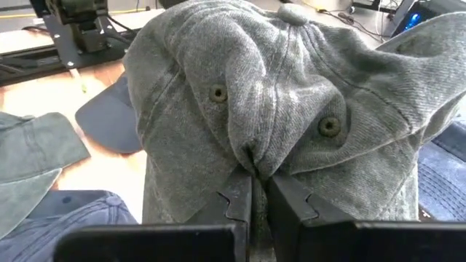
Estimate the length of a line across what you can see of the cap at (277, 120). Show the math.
Physical span ≈ 14.3 cm
Edge pixels: (136, 113), (441, 129)
Span in pixels = √((441 - 136)² + (129 - 113)²) = 305 px
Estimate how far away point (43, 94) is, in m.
0.427
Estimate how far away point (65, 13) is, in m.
0.406
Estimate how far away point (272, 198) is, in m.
0.082
